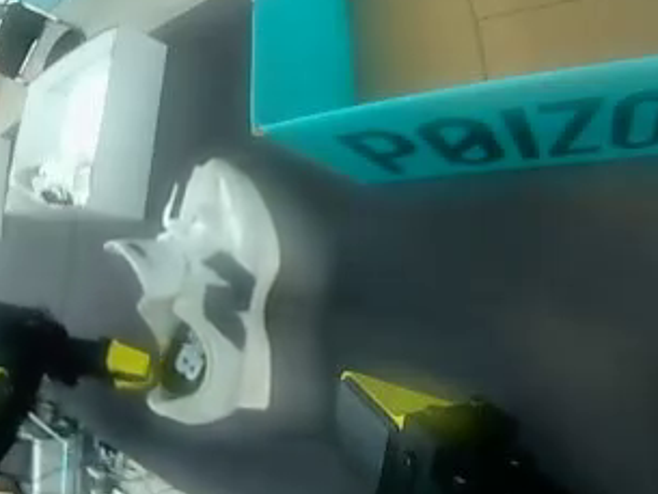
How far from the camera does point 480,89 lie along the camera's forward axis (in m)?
0.228

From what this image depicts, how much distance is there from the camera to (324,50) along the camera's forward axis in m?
0.402

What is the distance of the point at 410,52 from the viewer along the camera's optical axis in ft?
1.354

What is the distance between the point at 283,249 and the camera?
484 millimetres

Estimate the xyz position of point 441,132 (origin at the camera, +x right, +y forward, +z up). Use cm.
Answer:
(7.8, 29.2, 7.2)

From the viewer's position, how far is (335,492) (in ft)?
1.349

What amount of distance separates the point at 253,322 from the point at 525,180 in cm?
30.0

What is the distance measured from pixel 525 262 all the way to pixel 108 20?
2.831 metres

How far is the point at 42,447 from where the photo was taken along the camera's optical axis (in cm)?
165.1

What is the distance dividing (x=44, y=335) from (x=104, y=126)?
32.3cm

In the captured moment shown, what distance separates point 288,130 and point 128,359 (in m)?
0.254

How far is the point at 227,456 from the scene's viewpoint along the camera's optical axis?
0.488 meters

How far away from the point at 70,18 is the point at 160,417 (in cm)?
331.9

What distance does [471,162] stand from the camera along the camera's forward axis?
34.9 centimetres

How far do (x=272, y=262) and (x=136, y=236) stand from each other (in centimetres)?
27.8

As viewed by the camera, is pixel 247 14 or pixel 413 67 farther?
pixel 247 14

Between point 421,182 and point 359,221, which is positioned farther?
point 359,221

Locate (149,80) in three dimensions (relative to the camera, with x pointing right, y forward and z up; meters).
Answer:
(-0.262, 0.618, 0.254)

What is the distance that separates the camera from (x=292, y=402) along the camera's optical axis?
0.453 meters

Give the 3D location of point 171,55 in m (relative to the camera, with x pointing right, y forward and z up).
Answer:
(-0.234, 0.637, 0.302)

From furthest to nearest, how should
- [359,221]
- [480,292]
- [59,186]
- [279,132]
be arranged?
[59,186], [359,221], [480,292], [279,132]

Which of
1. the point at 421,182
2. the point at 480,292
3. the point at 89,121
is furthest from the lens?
the point at 89,121

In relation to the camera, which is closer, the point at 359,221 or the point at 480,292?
the point at 480,292
